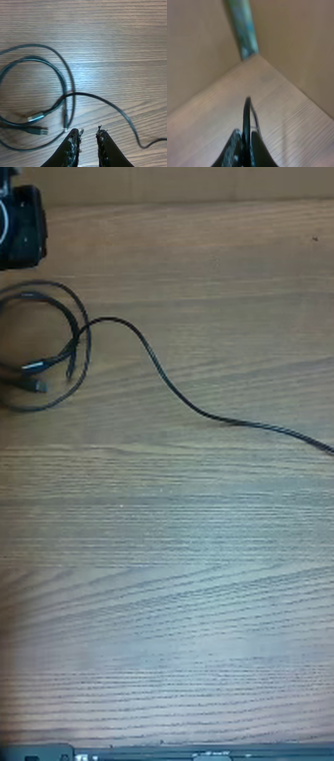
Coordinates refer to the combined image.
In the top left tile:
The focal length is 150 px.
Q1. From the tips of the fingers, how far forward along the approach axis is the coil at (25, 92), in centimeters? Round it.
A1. 18 centimeters.

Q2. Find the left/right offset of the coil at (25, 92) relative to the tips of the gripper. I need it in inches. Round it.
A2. 5 inches left.

